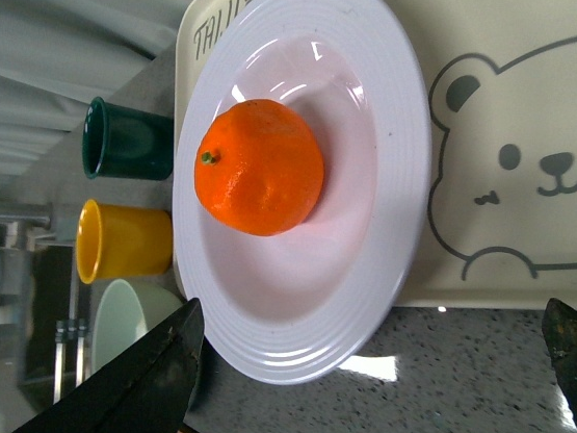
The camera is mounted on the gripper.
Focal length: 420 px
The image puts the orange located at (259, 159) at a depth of 0.204 m.
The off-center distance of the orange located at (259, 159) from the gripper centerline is 0.043 m left.
